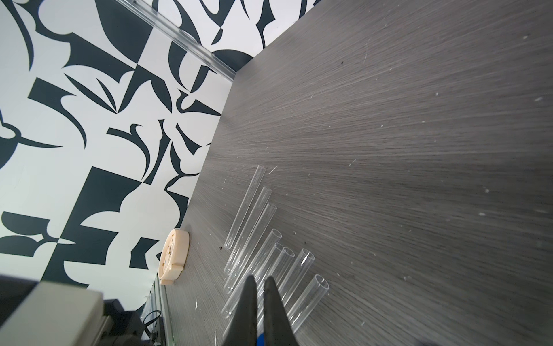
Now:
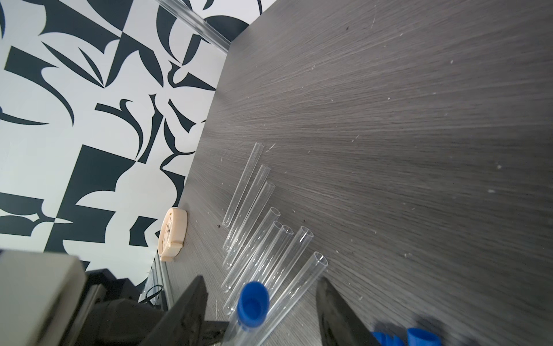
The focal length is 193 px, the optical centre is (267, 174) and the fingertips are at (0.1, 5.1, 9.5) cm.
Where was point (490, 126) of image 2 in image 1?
[476, 153]
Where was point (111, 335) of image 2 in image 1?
out of view
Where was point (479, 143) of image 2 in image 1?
[467, 168]
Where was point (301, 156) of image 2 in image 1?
[302, 179]
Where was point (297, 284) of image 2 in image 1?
[299, 309]
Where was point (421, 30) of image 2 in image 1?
[408, 65]
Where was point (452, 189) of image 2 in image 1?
[445, 211]
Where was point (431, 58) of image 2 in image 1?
[419, 90]
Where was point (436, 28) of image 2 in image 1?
[421, 64]
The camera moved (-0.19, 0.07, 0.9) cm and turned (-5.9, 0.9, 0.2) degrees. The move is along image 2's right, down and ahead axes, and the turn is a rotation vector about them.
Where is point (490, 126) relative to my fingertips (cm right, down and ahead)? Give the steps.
In image 1: (476, 153)
Lens distortion: small
With the camera's turn undone = (476, 153) rotated by (5.9, -0.9, -0.2) degrees = (473, 132)
Disparity in x = 473 − 490 = -17 px
Pixels from centre = 473 − 267 = 206 px
Depth = (focal length × move right − pixels from centre × move ahead) / disparity = (193 × (-0.19) − 206 × 0.9) / (-17) = (-36.67 − 185.4) / (-17) = -222.07 / (-17) = 13.1 cm
Right of the camera ≈ 15.2 cm
Down from the camera ≈ -3.0 cm
Offset = (right, down, depth) − fingertips = (15.2, -3.0, 13.1) − (0.1, 5.1, 9.5) = (15.1, -8.1, 3.6) cm
Is that point where the fingertips would close? no
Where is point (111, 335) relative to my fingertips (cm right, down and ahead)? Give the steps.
In image 1: out of view, so can't triangulate
Estimated depth ≈ 10.9 cm
Right of the camera ≈ -8.8 cm
Down from the camera ≈ 8.5 cm
Offset = (right, down, depth) − fingertips = (-8.8, 8.5, 10.9) − (0.1, 5.1, 9.5) = (-8.9, 3.4, 1.4) cm
Is that point where the fingertips would close? no
